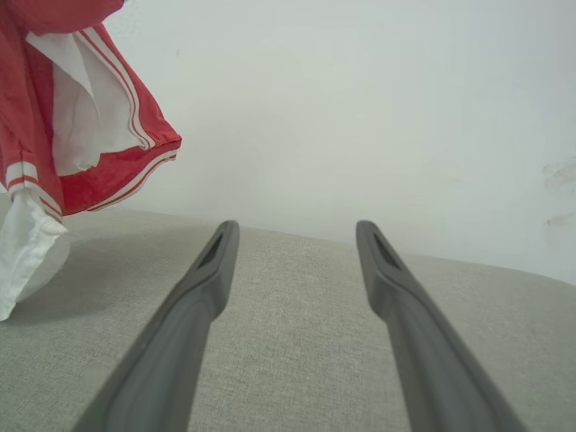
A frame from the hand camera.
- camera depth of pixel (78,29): 19cm
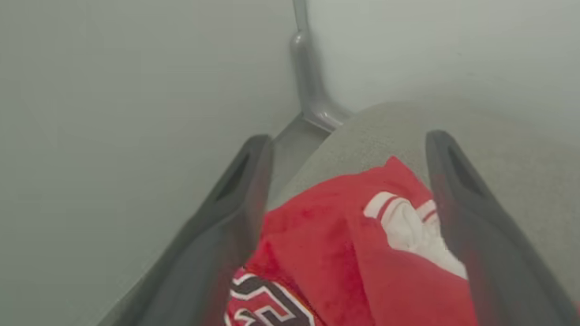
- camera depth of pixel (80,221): 52cm
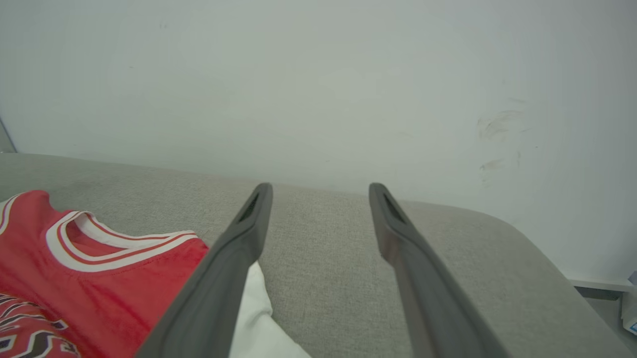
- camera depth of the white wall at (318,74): 51cm
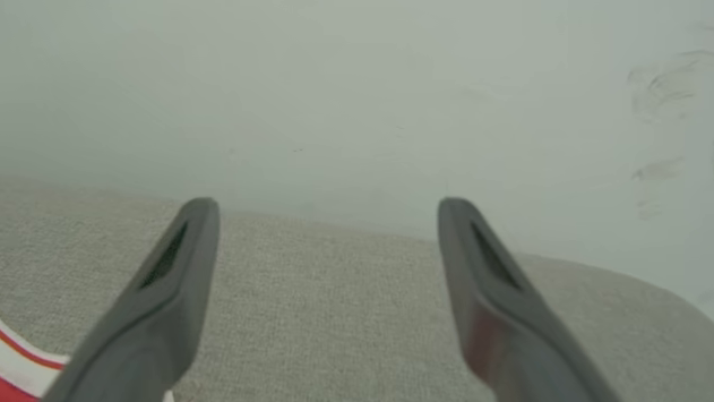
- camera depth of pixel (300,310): 32cm
